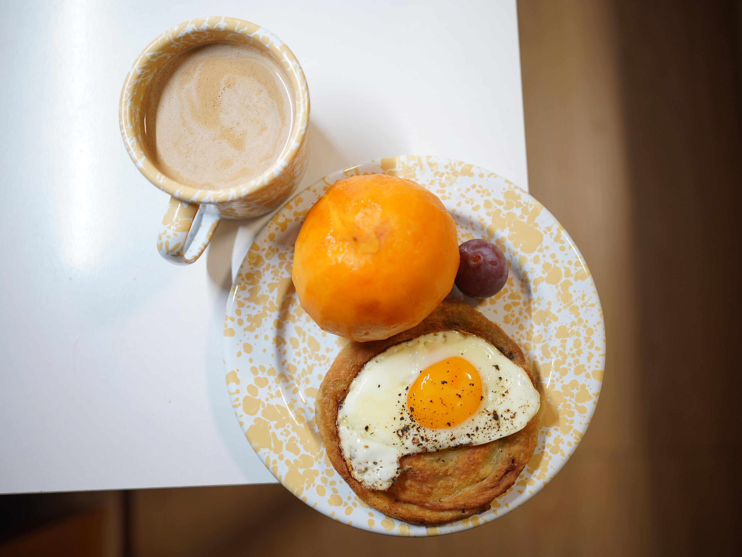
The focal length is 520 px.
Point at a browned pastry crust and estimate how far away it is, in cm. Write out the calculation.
Position in the image: (441, 469)
Edges: (392, 337), (465, 515)
Apparent span = √((465 - 392)² + (515 - 337)²) = 192 px
Real span ≈ 10.8 cm
Distance = focal length × real span / apparent span = 520 × 10.8 / 192 = 29.2 cm
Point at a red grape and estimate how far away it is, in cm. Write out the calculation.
Position in the image: (481, 269)
Edges: (478, 239), (484, 297)
Apparent span = √((484 - 478)² + (297 - 239)²) = 58 px
Real span ≈ 3.1 cm
Distance = focal length × real span / apparent span = 520 × 3.1 / 58 = 27.8 cm
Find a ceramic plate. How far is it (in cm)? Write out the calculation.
Position in the image: (306, 351)
Edges: (229, 387), (594, 289)
Apparent span = √((594 - 229)² + (387 - 289)²) = 378 px
Real span ≈ 21.7 cm
Distance = focal length × real span / apparent span = 520 × 21.7 / 378 = 29.9 cm
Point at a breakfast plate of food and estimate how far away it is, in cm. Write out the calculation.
Position in the image: (412, 346)
Edges: (237, 274), (588, 420)
Apparent span = √((588 - 237)² + (420 - 274)²) = 380 px
Real span ≈ 21.1 cm
Distance = focal length × real span / apparent span = 520 × 21.1 / 380 = 28.9 cm
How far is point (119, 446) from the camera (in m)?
0.32
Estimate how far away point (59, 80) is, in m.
0.33
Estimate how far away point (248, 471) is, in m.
0.31
